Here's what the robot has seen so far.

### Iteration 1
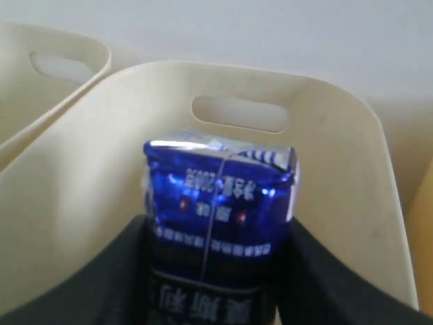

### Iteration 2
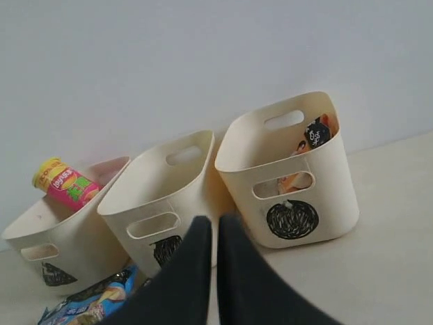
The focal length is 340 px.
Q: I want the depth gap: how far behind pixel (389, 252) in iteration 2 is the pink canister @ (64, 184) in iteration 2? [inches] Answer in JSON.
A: {"result_in": 8.9}
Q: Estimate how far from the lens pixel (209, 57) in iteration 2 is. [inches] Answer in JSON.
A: {"result_in": 24.0}
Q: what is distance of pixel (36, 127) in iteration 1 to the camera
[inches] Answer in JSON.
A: {"result_in": 7.4}
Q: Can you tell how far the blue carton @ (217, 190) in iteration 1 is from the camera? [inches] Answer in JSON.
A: {"result_in": 3.5}
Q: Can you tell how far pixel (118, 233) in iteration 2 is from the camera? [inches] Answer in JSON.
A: {"result_in": 19.9}
